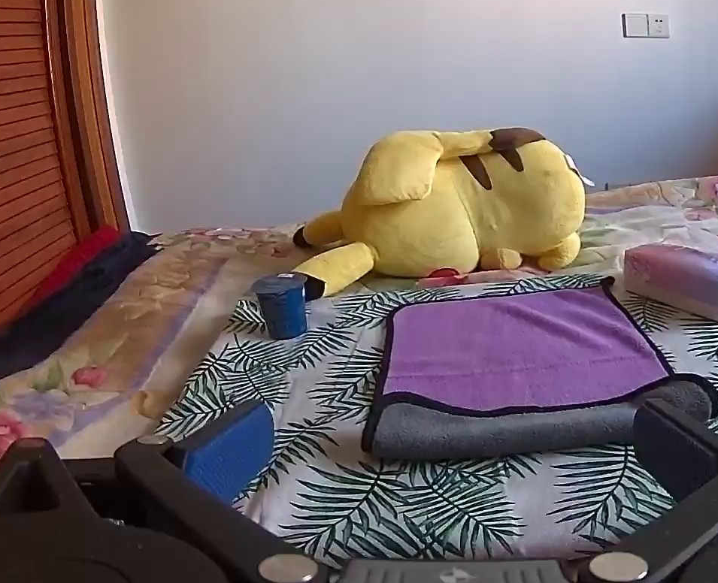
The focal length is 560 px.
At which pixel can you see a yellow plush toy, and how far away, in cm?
[467,206], 84.1 cm

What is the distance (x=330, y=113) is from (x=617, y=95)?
0.979 meters

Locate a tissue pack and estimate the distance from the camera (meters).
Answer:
[689,279], 0.578 meters

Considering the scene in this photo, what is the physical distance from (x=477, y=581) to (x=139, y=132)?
214.9 cm

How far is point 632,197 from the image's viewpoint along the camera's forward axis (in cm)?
105.1

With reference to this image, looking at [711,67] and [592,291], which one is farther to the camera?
[711,67]

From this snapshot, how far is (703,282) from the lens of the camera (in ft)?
1.841

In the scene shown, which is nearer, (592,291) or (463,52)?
(592,291)

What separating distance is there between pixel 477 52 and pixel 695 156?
87.0 centimetres

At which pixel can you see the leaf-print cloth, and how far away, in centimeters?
(316,377), 59.1 centimeters

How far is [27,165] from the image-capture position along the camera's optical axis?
83.1 centimetres

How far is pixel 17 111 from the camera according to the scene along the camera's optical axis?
797mm

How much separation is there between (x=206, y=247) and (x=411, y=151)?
0.466 metres

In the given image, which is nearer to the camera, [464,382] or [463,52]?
[464,382]

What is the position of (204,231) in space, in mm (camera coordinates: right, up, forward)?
(-335, 127, 1173)

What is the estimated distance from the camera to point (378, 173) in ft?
2.673

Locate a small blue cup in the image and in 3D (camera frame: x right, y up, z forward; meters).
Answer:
[282,306], at (-0.093, -0.018, 0.672)

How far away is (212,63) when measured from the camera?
179.9 cm

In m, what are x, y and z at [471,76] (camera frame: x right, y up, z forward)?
(0.353, 0.707, 1.711)

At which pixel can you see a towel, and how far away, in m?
(519, 347), 0.580 m

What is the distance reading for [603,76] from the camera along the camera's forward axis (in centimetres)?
164.1

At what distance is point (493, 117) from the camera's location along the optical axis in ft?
5.766
